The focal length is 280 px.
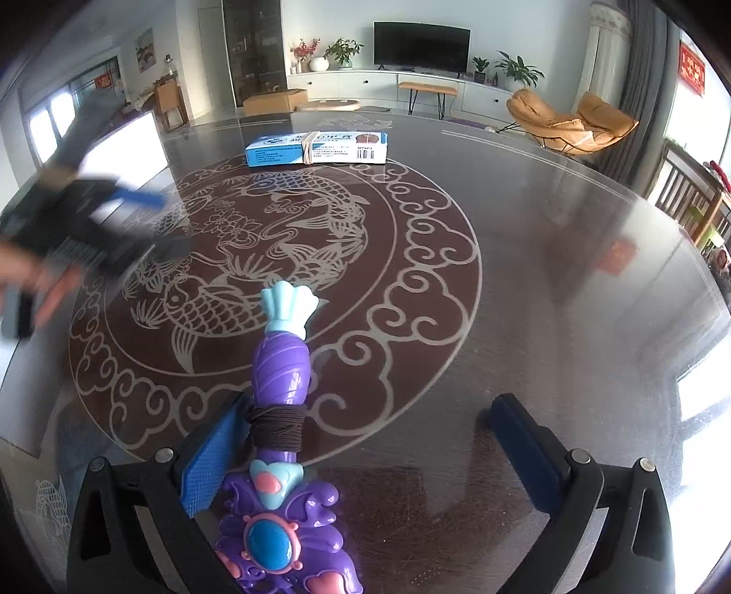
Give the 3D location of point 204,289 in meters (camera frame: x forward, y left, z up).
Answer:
(0.158, 0.106, 0.016)

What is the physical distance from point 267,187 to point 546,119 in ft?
6.537

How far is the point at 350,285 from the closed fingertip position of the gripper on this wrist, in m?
0.061

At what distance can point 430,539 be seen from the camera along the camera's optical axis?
0.082 m

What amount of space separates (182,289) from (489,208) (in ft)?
0.802

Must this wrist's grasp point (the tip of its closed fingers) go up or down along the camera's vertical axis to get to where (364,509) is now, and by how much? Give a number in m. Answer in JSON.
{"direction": "down", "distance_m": 0.040}

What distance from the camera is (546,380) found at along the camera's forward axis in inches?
4.78

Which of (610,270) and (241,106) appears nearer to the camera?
(610,270)

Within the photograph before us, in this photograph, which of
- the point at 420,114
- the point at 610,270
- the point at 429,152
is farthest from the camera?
the point at 420,114

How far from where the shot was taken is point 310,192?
8.66 inches

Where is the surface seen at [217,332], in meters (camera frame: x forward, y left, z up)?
(0.139, 0.084, -0.010)

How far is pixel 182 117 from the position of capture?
2.705 meters

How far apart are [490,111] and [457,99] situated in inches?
12.45

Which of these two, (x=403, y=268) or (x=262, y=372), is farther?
(x=403, y=268)

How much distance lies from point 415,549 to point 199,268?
0.671ft

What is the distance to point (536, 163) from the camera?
0.961 feet

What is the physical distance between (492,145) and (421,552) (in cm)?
43.2

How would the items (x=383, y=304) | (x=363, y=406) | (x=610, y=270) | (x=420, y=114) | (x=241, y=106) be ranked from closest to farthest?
(x=363, y=406), (x=383, y=304), (x=610, y=270), (x=420, y=114), (x=241, y=106)

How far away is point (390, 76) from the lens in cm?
191.6

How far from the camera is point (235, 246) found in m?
0.181

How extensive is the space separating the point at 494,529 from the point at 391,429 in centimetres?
6.5

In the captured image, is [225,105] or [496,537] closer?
[496,537]

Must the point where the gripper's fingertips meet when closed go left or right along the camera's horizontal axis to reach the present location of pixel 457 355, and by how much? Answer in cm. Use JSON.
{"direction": "right", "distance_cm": 4.2}

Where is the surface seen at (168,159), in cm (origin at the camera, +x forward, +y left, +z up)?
(34.0, 35.1, 26.8)

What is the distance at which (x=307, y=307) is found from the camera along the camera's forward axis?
0.117m

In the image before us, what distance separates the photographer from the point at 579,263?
17.5 centimetres

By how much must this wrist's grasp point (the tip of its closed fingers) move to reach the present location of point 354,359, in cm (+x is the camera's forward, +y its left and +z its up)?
(0.1, 0.8, 1.5)
